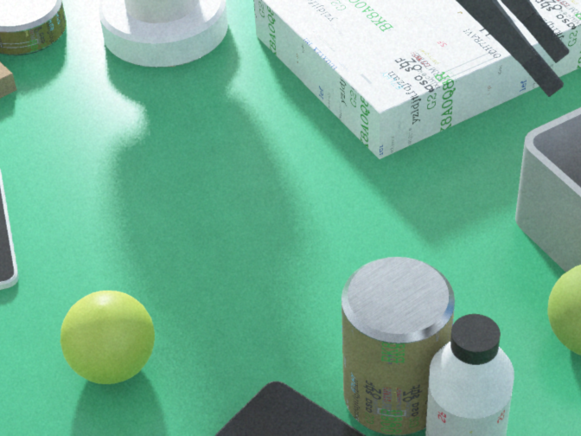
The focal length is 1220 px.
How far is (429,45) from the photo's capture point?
1.072 metres

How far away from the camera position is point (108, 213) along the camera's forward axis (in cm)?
101.8

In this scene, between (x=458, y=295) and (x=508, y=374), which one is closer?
(x=508, y=374)

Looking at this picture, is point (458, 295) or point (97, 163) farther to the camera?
point (97, 163)

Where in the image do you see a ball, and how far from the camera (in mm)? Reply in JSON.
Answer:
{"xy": [107, 336], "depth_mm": 849}

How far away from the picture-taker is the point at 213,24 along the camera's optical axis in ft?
3.755

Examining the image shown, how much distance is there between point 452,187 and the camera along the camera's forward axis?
3.351 feet

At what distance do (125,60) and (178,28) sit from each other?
0.061 meters

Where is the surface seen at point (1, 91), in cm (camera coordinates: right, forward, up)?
(-26.4, 112.4, 11.5)

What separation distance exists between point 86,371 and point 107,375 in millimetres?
15

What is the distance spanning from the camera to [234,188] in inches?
40.64

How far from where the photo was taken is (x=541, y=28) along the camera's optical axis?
2.431ft

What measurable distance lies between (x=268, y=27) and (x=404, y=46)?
14.2 centimetres

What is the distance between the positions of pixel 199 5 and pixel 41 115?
182 millimetres

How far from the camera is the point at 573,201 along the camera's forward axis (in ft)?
2.951

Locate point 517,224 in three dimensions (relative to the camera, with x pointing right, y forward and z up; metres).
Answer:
(0.184, 0.987, -0.005)

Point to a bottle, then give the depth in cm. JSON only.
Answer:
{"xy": [470, 381], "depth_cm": 75.2}

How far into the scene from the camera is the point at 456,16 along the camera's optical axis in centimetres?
109.9

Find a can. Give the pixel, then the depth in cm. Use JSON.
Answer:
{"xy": [19, 24], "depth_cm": 114.8}
